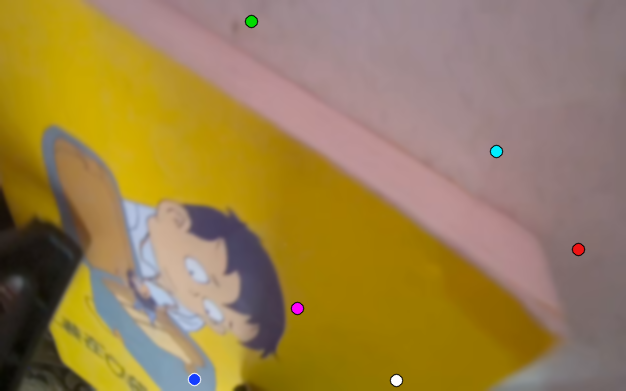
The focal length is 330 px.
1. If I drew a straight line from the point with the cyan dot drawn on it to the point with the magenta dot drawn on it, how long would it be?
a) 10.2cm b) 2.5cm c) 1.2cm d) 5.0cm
d) 5.0cm
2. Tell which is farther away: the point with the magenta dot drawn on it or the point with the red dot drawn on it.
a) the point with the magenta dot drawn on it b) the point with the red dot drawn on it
a) the point with the magenta dot drawn on it
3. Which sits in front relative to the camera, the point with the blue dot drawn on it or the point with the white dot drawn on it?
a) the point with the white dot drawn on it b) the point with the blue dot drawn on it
a) the point with the white dot drawn on it
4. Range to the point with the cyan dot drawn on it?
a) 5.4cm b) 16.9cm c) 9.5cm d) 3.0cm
a) 5.4cm
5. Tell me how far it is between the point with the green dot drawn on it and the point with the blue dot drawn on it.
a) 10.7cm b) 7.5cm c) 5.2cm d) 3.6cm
a) 10.7cm
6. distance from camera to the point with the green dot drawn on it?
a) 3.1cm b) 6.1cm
b) 6.1cm
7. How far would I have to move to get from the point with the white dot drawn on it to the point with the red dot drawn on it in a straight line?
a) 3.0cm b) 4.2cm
b) 4.2cm
